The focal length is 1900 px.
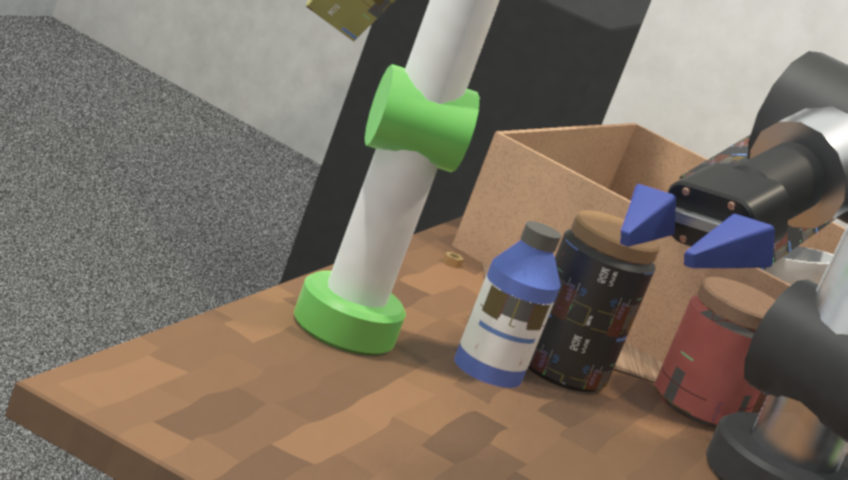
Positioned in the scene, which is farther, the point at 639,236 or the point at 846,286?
the point at 846,286

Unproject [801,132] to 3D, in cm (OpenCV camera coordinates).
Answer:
(24.7, -7.0, 124.3)

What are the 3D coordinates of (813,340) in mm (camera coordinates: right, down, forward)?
(300, 77, 1462)

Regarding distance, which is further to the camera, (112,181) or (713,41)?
(112,181)

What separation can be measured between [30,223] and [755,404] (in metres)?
2.457

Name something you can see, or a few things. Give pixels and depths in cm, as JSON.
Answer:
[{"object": "jar", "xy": [713, 352], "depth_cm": 157.9}, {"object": "nut", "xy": [453, 260], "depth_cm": 176.0}]

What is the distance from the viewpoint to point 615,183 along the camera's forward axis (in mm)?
2053

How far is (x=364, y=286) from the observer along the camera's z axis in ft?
4.843

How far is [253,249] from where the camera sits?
4.182 metres

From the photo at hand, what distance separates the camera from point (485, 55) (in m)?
3.392

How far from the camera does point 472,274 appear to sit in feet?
5.785

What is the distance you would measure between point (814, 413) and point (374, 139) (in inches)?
15.82

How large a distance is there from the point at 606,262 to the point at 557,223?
0.758 ft

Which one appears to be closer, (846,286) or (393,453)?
(393,453)

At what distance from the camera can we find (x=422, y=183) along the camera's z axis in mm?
1457

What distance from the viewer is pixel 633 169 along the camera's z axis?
6.692 feet

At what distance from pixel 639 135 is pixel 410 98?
2.142 ft

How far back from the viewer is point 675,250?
5.572 ft
